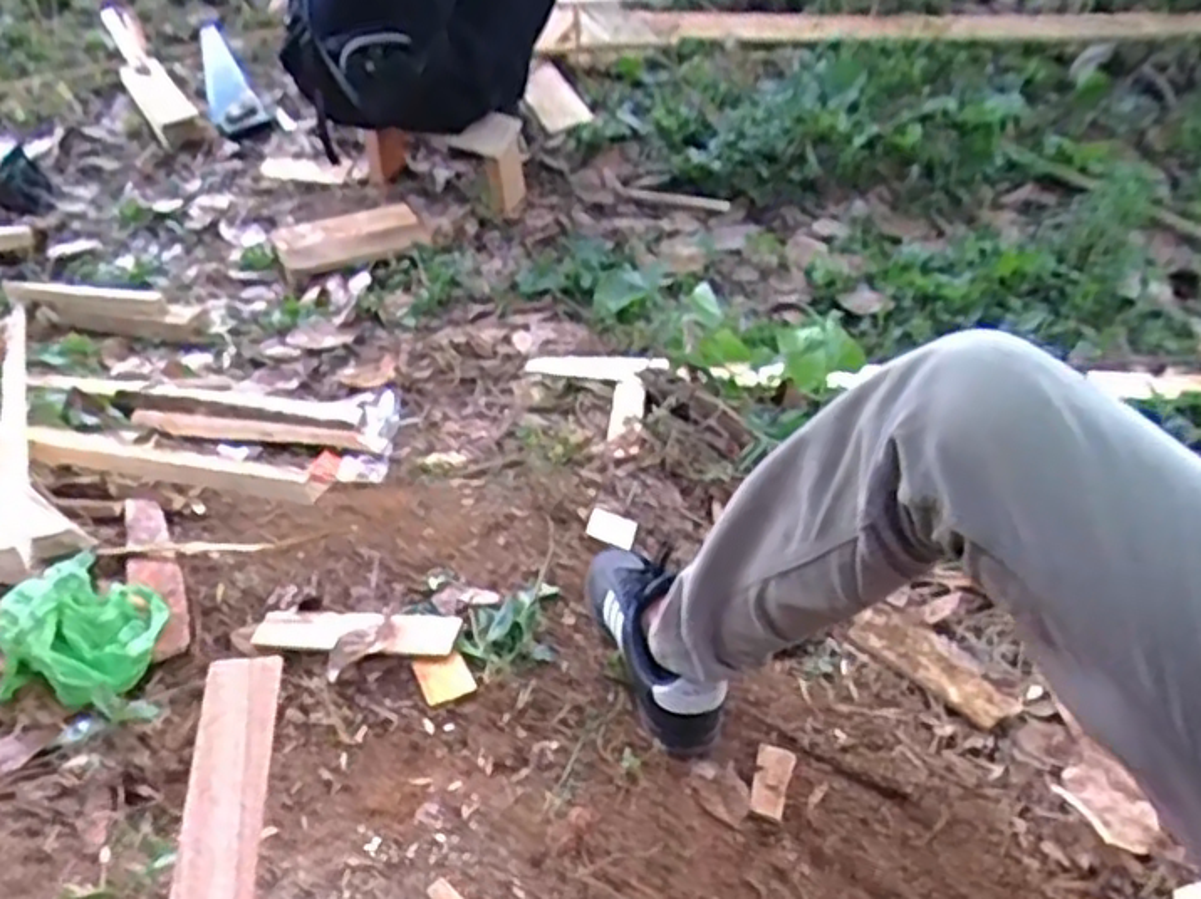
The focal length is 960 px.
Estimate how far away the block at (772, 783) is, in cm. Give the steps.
Endpoints: (780, 747), (762, 818)
Real size ≈ 6.6 cm
Size in pixels = √((780 - 762)² + (818 - 747)²) = 73 px
Distance from the camera = focal length · real size / size in pixels = 960 · 6.6 / 73 = 86.8 cm
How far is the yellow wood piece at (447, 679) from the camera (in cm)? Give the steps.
Endpoints: (419, 687), (468, 666)
Real size ≈ 5.2 cm
Size in pixels = √((468 - 419)² + (687 - 666)²) = 53 px
Distance from the camera = focal length · real size / size in pixels = 960 · 5.2 / 53 = 94.2 cm
